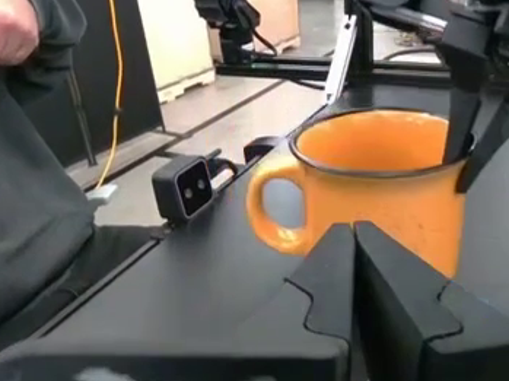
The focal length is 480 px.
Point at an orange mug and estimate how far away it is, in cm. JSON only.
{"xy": [368, 172], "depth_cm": 25.1}
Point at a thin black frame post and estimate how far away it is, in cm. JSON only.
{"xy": [362, 69], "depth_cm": 74.1}
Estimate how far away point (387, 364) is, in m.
0.08
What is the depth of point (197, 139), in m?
2.73
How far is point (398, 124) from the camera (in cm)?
31.4
